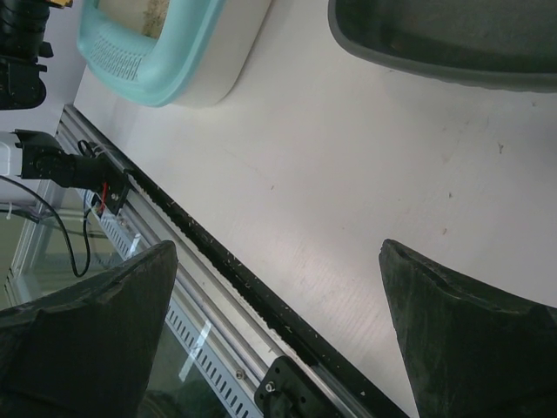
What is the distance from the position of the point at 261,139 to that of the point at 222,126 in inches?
3.13

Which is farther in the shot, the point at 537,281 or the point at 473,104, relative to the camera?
the point at 473,104

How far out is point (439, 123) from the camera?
0.998 feet

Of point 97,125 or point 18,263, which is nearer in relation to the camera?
point 97,125

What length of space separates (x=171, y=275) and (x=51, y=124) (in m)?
0.906

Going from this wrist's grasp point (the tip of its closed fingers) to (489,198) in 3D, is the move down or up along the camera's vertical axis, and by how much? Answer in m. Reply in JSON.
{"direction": "up", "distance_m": 0.026}

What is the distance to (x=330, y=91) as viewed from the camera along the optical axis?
0.376 metres

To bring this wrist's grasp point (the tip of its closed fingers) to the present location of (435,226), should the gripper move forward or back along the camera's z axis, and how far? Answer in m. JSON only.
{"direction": "forward", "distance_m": 0.149}

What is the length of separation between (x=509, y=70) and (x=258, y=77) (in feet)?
0.917

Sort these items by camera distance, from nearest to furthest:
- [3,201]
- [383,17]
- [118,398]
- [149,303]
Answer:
[118,398], [149,303], [383,17], [3,201]

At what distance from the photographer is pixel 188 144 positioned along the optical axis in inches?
20.44

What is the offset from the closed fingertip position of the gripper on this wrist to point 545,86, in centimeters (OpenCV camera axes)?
(17.0, -9.4, 6.5)

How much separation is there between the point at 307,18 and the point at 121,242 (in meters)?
0.477

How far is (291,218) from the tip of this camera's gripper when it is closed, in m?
0.243

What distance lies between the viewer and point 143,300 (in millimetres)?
113

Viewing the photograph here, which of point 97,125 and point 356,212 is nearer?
point 356,212

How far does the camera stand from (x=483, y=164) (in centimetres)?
28.0

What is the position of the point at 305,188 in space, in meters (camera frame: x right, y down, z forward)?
(0.027, -0.023, 0.384)

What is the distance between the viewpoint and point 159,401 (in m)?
0.502

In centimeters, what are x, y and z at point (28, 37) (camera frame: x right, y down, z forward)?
(-35.3, -23.8, 47.0)

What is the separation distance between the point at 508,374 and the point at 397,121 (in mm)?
294

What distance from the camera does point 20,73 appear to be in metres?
0.480

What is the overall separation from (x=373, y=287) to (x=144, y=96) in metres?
0.351

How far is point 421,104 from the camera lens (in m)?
0.315

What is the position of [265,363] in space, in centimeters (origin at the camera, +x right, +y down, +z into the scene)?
(-1.9, 18.3, 40.1)

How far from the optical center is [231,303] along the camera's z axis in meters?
0.436

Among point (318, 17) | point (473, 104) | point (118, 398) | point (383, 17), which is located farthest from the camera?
point (318, 17)
